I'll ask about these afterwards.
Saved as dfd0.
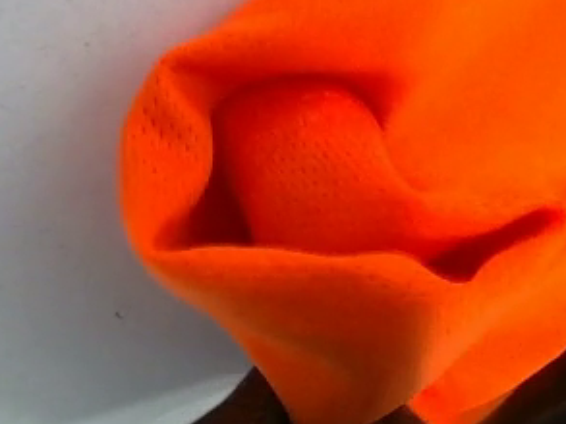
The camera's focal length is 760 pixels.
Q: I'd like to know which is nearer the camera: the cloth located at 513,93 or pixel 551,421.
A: cloth located at 513,93
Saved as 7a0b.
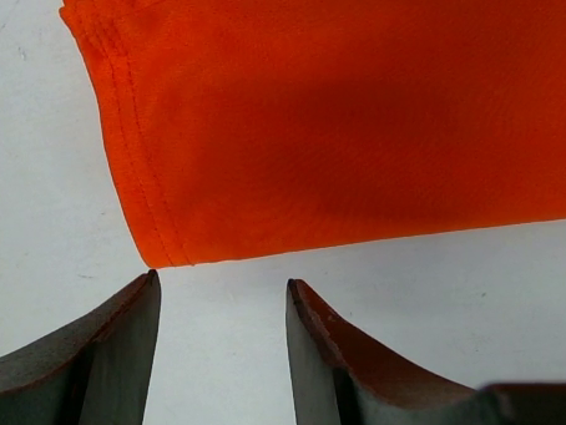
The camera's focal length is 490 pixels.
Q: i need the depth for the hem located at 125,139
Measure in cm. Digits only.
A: 17.5
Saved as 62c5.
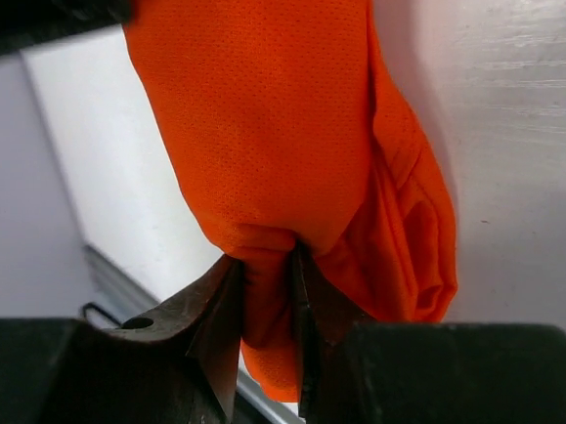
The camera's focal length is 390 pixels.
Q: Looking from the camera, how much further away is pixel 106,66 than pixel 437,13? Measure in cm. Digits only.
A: 17.8
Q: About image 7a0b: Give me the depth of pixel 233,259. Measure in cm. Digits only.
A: 19.2
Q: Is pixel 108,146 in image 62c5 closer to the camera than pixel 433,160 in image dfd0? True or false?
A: false
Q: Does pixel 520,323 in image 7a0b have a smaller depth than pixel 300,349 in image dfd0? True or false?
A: false
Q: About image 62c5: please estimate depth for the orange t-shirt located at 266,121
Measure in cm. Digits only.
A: 10.2
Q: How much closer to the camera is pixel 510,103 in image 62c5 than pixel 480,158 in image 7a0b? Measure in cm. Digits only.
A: 7.8
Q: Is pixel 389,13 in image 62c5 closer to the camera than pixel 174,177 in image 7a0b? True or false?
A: true
